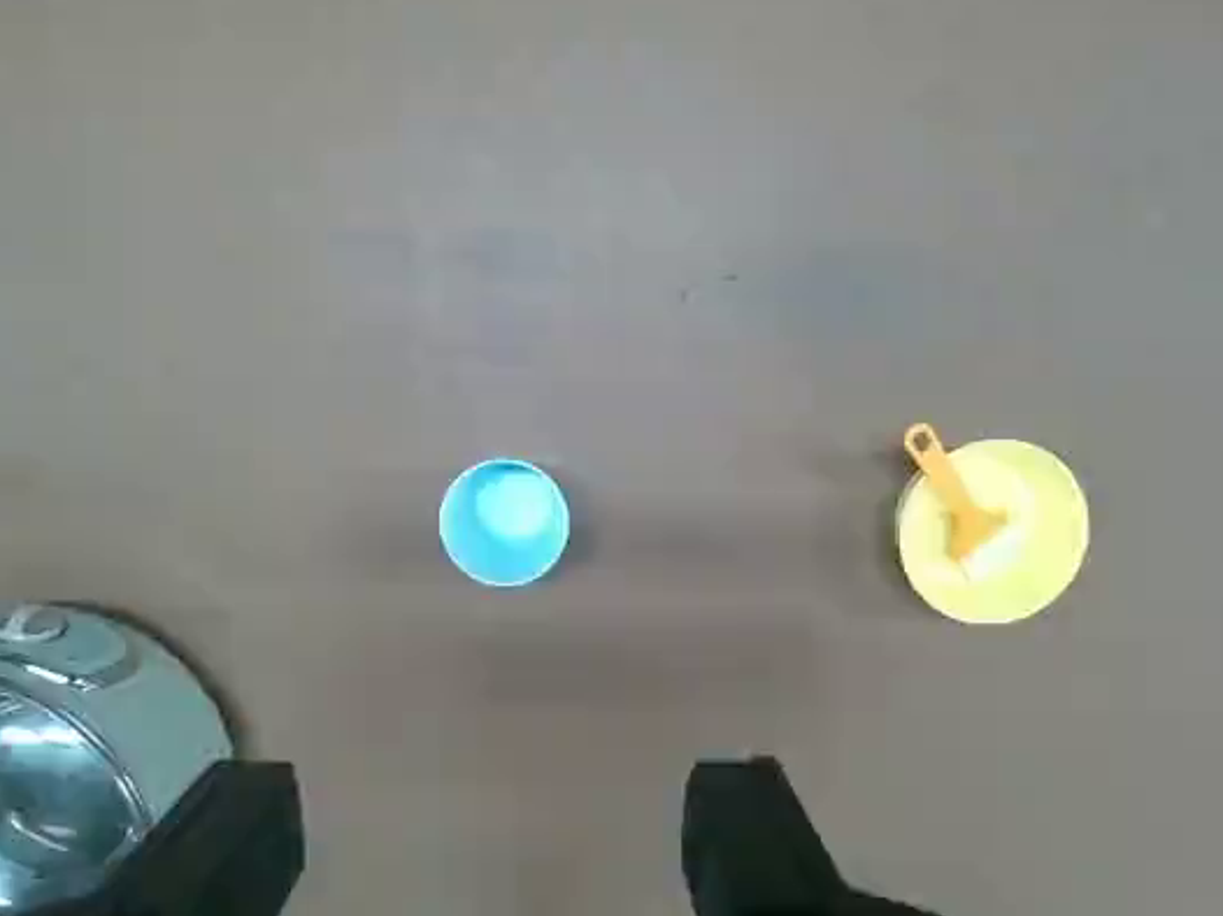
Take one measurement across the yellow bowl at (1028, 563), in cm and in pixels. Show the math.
True size ≈ 11.7 cm
Edge pixels: (993, 440), (993, 621)
Size in pixels = 621 - 440 = 181 px
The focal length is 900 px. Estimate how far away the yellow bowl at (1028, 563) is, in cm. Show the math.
Depth = focal length * true size / size in pixels = 900 * 11.7 / 181 = 58.2 cm
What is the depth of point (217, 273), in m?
0.594
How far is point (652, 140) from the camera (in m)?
0.573
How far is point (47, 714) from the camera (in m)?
0.524
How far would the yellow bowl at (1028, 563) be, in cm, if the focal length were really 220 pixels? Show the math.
Depth = focal length * true size / size in pixels = 220 * 11.7 / 181 = 14.2 cm
